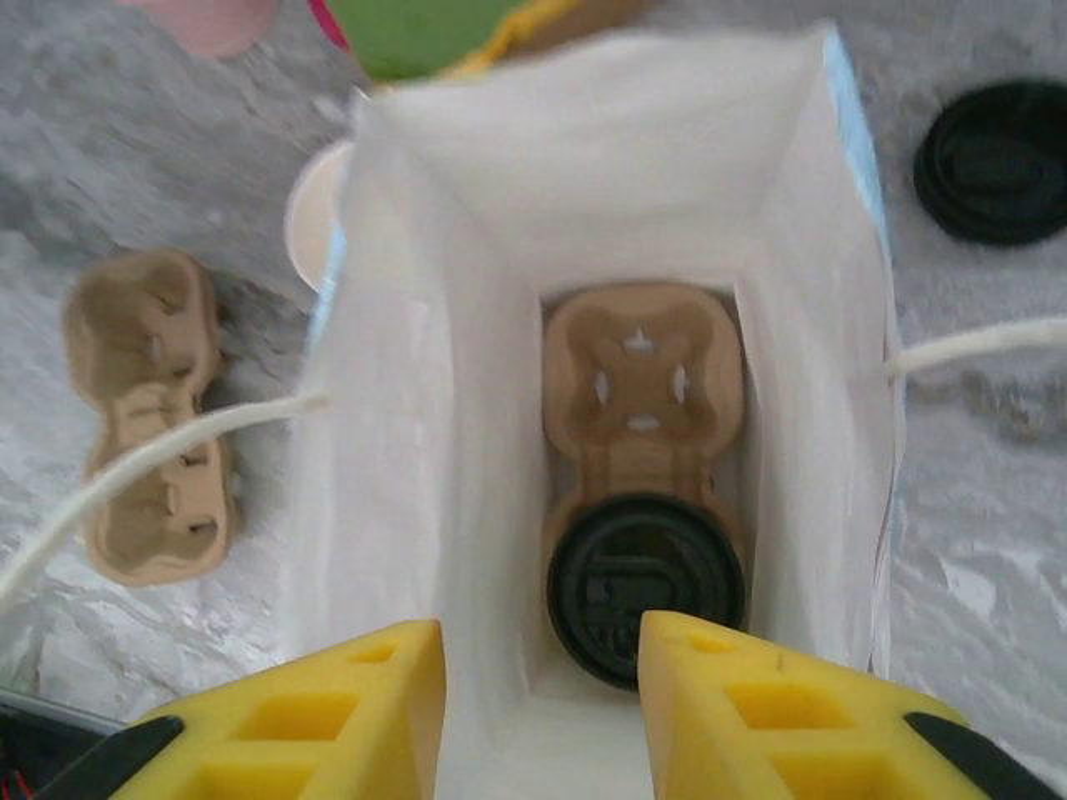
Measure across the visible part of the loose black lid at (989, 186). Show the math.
True size ≈ 8.8 cm
Endpoints: (989, 85), (989, 245)
Size in the image = 245 − 85 = 160 px
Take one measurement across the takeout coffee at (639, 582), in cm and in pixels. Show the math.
True size ≈ 8.7 cm
Endpoints: (555, 632), (722, 534)
Size in the image = √((722 − 555)² + (632 − 534)²) = 194 px
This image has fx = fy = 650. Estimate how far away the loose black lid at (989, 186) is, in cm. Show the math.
Distance from the camera = focal length × true size / size in the image = 650 × 8.8 / 160 = 35.8 cm
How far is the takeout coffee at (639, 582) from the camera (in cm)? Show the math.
Distance from the camera = focal length × true size / size in the image = 650 × 8.7 / 194 = 29.1 cm
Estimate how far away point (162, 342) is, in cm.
46.2
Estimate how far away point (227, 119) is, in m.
0.476
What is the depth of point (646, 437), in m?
0.371
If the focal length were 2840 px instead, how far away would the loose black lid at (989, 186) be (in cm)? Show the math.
Distance from the camera = focal length × true size / size in the image = 2840 × 8.8 / 160 = 156.2 cm
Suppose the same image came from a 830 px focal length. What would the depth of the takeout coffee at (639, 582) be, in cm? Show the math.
Distance from the camera = focal length × true size / size in the image = 830 × 8.7 / 194 = 37.2 cm
